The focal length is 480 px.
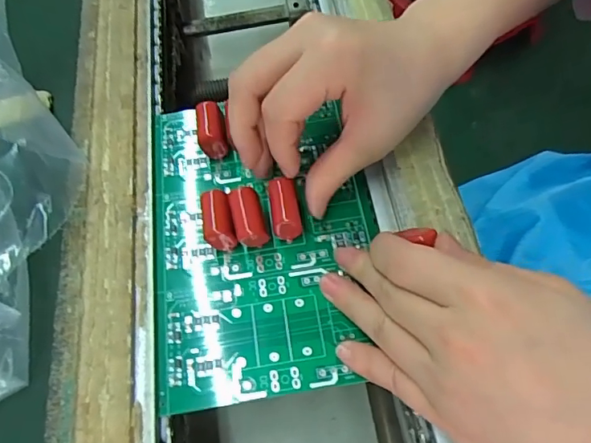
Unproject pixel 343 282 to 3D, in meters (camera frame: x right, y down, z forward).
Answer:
(0.024, 0.031, 0.245)

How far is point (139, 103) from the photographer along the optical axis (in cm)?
31.5

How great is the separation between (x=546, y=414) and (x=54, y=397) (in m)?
0.21

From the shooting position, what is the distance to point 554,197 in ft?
1.29

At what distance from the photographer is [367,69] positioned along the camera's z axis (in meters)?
0.23

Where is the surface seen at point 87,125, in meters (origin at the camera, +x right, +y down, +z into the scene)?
(-0.130, -0.060, 0.300)

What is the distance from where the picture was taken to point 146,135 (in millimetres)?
306

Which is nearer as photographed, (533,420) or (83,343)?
(533,420)

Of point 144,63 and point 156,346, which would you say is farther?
point 144,63

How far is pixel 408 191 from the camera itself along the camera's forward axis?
0.27 meters

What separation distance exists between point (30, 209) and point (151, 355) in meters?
0.10

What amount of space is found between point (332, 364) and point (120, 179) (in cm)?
16.1

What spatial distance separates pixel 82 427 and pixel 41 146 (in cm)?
17.2

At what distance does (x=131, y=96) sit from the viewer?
0.31 m

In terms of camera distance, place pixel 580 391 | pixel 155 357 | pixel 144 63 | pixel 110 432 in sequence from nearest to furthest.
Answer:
pixel 580 391, pixel 110 432, pixel 155 357, pixel 144 63

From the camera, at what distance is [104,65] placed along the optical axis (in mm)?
326

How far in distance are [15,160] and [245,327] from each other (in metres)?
0.14

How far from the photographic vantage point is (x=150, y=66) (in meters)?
0.33

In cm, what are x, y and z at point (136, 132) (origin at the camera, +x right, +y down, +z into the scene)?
(-10.1, -5.6, 30.2)

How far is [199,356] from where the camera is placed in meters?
0.24

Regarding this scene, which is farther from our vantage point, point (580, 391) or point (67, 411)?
point (67, 411)

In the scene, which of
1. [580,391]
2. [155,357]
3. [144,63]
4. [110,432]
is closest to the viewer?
[580,391]

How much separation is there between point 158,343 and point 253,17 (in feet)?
1.09
